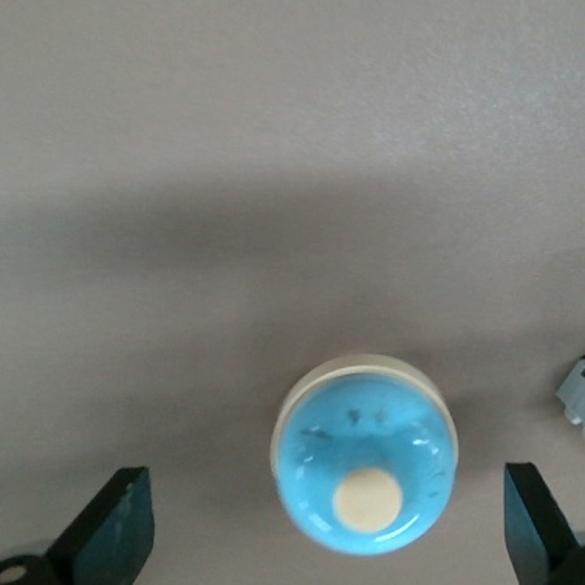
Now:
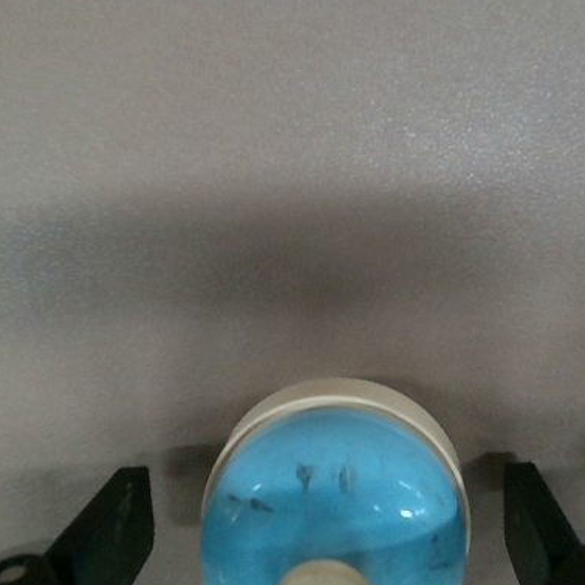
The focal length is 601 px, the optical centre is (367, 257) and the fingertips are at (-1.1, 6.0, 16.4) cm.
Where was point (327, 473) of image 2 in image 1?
[369, 415]
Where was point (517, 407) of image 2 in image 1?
[489, 373]
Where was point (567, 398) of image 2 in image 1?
[523, 368]
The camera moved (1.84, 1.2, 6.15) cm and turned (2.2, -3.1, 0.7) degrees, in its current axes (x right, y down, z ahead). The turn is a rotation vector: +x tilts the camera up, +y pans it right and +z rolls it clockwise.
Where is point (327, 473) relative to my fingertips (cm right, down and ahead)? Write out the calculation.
In image 1: (369, 415)
Lens distortion: small
With the camera's turn undone = (369, 415) rotated by (-2.2, 3.1, -0.7) degrees = (404, 440)
Parallax in x = 404 - 327 = 77 px
Pixels from centre = 404 - 367 = 37 px
Depth = (focal length · move right - pixels from centre · move ahead) / parallax = (601 · 1.84 - 37 · 6.15) / 77 = (1105.84 - 227.55) / 77 = 878.29 / 77 = 11.4 cm
Right of the camera = (x - centre x) · depth / focal length = (327 - 367) · 11.4 / 601 = -0.8 cm
Down from the camera = (y - centre y) · depth / focal length = (473 - 257) · 11.4 / 601 = 4.1 cm
Offset = (right, down, depth) - fingertips = (-0.8, 4.1, 11.4) - (-1.1, 6.0, 16.4) = (0.3, -1.9, -5.0) cm
Between the fingers? no
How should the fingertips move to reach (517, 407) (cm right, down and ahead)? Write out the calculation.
In image 1: (489, 373)
Lens distortion: small
With the camera's turn undone = (489, 373) rotated by (-2.2, 3.1, -0.7) degrees = (526, 397)
Parallax in y = 397 - 407 = -10 px
Pixels from centre = 397 - 257 = 140 px
Depth = (focal length · move down - pixels from centre · move ahead) / parallax = (601 · 1.2 - 140 · 6.15) / (-10) = (721.2 - 861) / (-10) = -139.8 / (-10) = 14.0 cm
Right of the camera = (x - centre x) · depth / focal length = (517 - 367) · 14.0 / 601 = 3.5 cm
Down from the camera = (y - centre y) · depth / focal length = (407 - 257) · 14.0 / 601 = 3.5 cm
Offset = (right, down, depth) - fingertips = (3.5, 3.5, 14.0) - (-1.1, 6.0, 16.4) = (4.6, -2.5, -2.4) cm
Between the fingers? no
